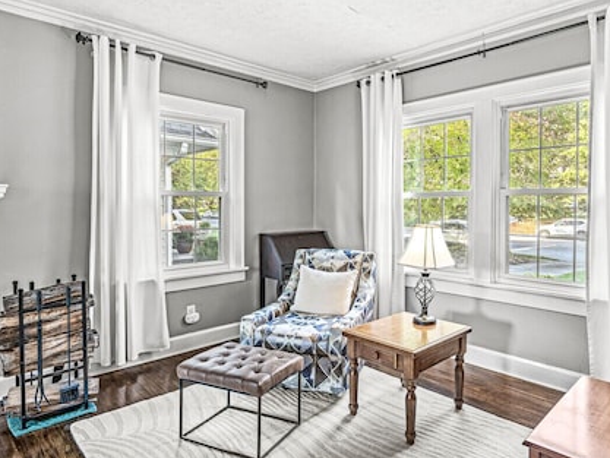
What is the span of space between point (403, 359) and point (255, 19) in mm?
2519

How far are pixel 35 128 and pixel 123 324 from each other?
1.49 metres

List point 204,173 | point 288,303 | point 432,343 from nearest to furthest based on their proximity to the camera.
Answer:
point 432,343, point 288,303, point 204,173

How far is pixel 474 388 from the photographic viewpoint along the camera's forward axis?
301cm

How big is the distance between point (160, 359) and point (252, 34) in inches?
106

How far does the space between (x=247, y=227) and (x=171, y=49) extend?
1.67 m

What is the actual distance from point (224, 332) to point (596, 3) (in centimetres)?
389

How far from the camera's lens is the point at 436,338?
99.6 inches

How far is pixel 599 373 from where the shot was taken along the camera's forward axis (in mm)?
2618

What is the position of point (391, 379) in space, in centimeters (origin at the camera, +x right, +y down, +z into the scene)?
(63, 108, 323)

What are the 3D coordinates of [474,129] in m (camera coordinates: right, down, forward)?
(1.35, -0.79, 3.39)

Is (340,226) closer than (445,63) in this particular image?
No

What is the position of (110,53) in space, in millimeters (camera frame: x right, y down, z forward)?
(-1423, -1314, 3545)

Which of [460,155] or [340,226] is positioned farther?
[340,226]

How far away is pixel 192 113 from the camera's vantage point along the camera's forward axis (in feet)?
13.2

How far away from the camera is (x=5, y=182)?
3217 mm

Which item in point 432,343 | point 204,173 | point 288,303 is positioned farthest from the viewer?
point 204,173

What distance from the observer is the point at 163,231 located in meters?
4.01

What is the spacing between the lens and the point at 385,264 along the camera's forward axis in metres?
3.99

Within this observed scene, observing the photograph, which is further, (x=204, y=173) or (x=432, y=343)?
(x=204, y=173)

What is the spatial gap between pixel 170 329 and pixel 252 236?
42.9 inches

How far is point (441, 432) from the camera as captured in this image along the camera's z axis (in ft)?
8.11

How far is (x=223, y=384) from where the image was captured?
240 cm
